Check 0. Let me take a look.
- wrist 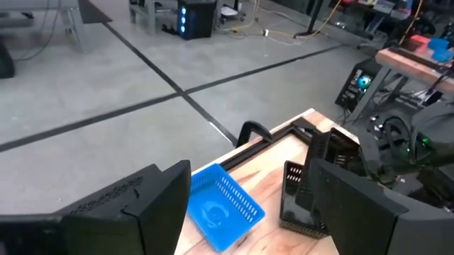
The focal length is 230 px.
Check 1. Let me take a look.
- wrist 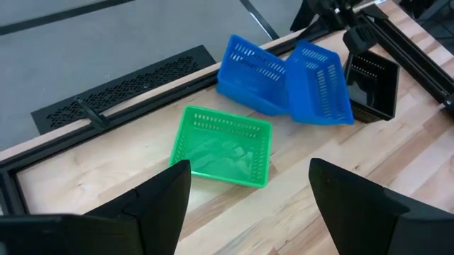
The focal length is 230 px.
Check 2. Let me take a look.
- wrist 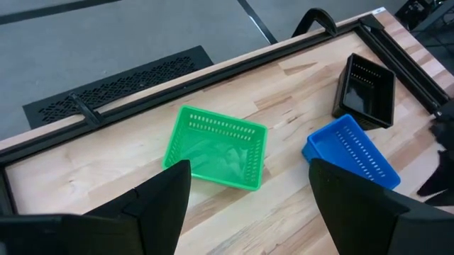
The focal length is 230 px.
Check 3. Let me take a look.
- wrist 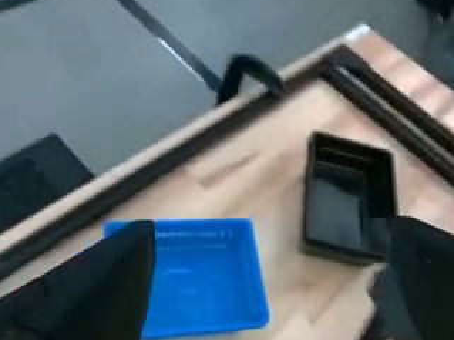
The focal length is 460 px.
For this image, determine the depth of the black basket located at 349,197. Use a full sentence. The camera depth at the black basket located at 349,197 is 0.62 m.
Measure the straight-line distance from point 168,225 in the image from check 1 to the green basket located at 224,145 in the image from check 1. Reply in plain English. Straight-line distance, point 168,225 in the image from check 1 to the green basket located at 224,145 in the image from check 1: 0.36 m.
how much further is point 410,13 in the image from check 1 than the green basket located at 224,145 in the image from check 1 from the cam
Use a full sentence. From the viewpoint, point 410,13 in the image from check 1 is farther than the green basket located at 224,145 in the image from check 1 by approximately 1.81 m.
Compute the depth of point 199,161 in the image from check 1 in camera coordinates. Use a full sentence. From where the picture was taken, point 199,161 in the image from check 1 is about 0.42 m away.
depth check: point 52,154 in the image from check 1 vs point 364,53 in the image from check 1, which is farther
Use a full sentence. Looking at point 52,154 in the image from check 1 and point 364,53 in the image from check 1, the one further back is point 364,53 in the image from check 1.
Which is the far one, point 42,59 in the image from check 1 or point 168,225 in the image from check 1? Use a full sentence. Of point 42,59 in the image from check 1 and point 168,225 in the image from check 1, the one with the larger depth is point 42,59 in the image from check 1.
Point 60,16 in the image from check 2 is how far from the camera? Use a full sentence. The distance between the lens and point 60,16 in the image from check 2 is 1.52 m.
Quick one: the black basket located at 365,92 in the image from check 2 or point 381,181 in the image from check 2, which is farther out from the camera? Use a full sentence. Of point 381,181 in the image from check 2 and the black basket located at 365,92 in the image from check 2, the one farther from the camera is the black basket located at 365,92 in the image from check 2.
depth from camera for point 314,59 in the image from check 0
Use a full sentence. Looking through the camera, point 314,59 in the image from check 0 is about 3.69 m away.
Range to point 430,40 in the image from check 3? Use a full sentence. From where the picture was taken, point 430,40 in the image from check 3 is about 2.50 m away.
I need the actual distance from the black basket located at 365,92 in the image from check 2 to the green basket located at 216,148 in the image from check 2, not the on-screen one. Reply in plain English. Straight-line distance, the black basket located at 365,92 in the image from check 2 to the green basket located at 216,148 in the image from check 2: 0.41 m.
